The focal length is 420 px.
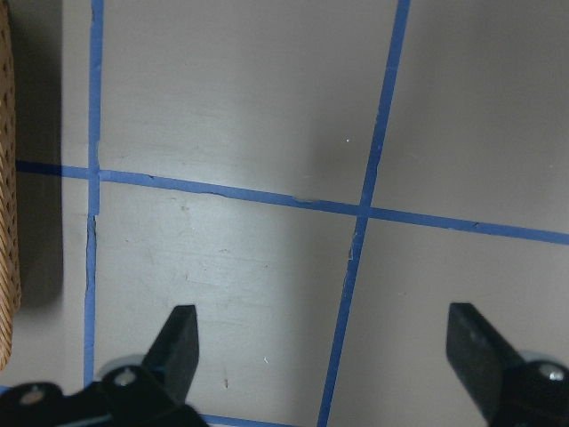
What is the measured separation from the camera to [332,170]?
1.187 ft

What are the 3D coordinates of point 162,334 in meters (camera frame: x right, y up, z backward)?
(-0.038, -0.036, -0.122)

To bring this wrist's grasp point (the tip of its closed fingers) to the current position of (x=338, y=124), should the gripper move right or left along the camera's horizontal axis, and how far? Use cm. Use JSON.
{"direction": "right", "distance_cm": 2.8}

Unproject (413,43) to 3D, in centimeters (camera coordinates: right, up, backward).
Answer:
(9.7, 13.5, -33.2)

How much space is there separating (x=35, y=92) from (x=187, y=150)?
0.135m

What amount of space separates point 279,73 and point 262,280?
0.186 metres

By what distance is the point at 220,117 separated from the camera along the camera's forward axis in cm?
35.2

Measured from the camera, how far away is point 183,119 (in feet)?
1.159

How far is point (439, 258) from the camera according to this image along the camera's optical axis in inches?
14.96

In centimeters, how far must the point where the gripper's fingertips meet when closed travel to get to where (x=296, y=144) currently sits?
22.0

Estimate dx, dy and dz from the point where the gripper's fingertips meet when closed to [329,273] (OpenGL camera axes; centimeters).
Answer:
(2.3, -1.9, -22.8)

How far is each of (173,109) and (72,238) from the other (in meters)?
0.155

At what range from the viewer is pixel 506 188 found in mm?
361

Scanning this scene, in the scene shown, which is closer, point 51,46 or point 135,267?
point 51,46

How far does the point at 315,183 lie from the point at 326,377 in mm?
199

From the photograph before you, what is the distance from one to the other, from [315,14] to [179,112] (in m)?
0.136

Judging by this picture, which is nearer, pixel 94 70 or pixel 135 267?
pixel 94 70

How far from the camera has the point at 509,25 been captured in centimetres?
32.6

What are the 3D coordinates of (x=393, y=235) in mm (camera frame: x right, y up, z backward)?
(92, -21, -376)

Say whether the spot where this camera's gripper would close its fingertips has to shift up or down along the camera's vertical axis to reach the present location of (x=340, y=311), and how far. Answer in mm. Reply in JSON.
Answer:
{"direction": "down", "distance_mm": 57}

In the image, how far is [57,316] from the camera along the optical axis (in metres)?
0.406

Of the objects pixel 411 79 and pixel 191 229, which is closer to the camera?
pixel 411 79

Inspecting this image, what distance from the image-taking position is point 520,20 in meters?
0.325

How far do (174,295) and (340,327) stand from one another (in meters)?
0.163

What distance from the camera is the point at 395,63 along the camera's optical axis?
33.7 cm
